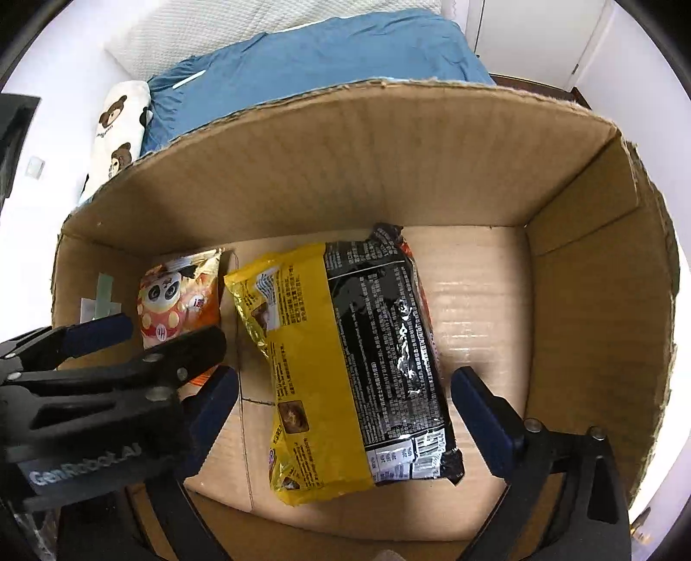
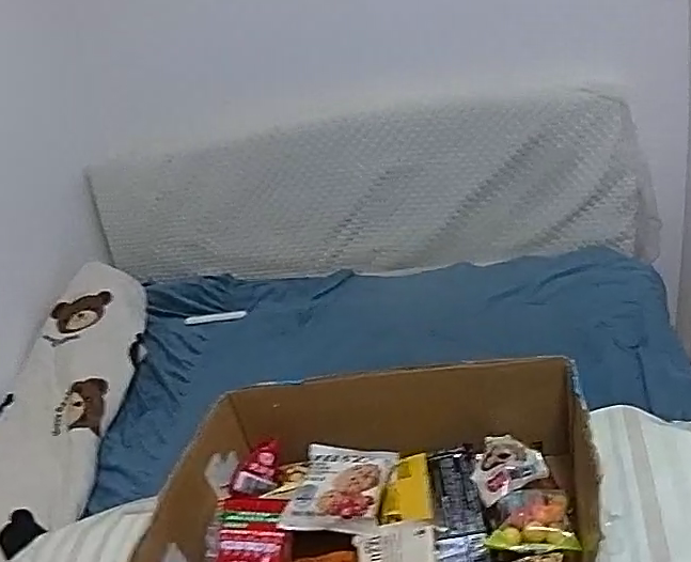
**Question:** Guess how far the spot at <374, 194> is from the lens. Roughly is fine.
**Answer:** 170 centimetres.

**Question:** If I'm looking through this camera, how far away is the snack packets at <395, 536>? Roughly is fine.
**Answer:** 44 centimetres.

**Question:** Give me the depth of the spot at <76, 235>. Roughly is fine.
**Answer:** 173 centimetres.

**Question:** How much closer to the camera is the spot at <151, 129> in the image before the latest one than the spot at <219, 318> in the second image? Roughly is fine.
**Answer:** 102 centimetres.

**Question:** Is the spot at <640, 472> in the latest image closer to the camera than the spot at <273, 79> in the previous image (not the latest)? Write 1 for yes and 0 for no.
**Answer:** 1

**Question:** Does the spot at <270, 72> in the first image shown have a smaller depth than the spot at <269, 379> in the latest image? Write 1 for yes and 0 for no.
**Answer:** 1

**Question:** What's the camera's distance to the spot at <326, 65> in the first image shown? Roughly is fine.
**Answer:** 56 centimetres.

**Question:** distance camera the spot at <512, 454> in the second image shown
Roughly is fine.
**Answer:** 50 centimetres.

